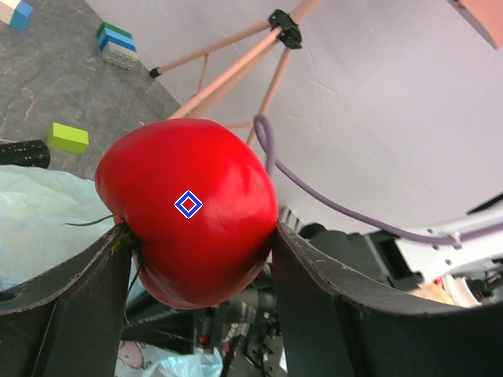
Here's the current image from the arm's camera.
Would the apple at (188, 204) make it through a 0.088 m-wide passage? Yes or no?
Yes.
